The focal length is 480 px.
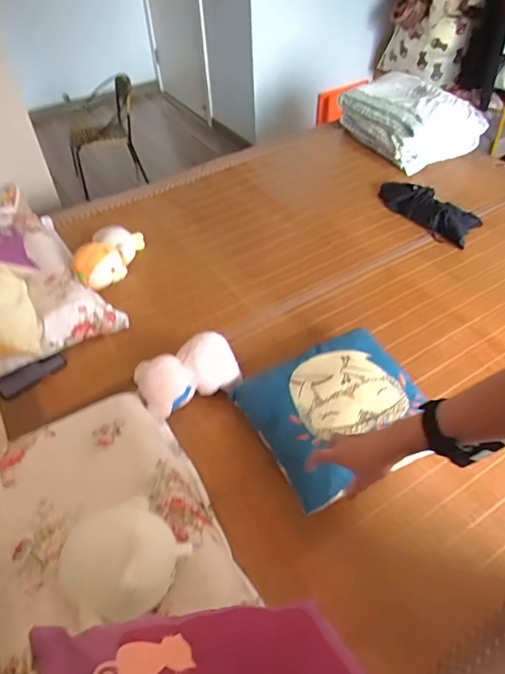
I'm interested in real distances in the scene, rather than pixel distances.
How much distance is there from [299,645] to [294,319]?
87.7cm

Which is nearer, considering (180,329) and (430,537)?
(430,537)

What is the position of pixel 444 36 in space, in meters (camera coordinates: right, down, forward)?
(0.800, -1.252, 2.020)

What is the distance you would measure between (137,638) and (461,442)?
37.8 centimetres

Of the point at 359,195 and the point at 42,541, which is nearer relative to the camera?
the point at 42,541

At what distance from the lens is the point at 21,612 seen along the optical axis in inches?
29.55

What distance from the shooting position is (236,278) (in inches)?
55.16

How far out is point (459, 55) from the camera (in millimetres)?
2000

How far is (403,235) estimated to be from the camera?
57.15 inches

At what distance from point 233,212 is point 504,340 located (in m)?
0.912

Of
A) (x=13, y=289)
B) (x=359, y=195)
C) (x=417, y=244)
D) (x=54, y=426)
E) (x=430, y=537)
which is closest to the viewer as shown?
(x=430, y=537)

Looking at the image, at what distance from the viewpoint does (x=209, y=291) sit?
136.4 cm

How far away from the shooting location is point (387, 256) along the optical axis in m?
1.417

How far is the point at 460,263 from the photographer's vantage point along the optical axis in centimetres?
133.1

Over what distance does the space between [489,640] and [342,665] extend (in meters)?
0.420

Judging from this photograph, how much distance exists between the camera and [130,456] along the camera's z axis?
37.09 inches

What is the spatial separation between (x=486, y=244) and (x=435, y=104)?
563mm

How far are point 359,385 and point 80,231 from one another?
1091mm

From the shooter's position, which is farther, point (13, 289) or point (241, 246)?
point (241, 246)

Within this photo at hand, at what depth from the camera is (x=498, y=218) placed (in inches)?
55.58

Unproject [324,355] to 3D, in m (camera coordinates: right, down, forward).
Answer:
(0.156, 0.040, 1.055)

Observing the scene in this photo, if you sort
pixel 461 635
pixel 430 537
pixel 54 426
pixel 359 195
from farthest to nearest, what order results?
1. pixel 359 195
2. pixel 54 426
3. pixel 430 537
4. pixel 461 635

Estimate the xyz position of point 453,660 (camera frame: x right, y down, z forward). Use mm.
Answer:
(311, 502, 751)
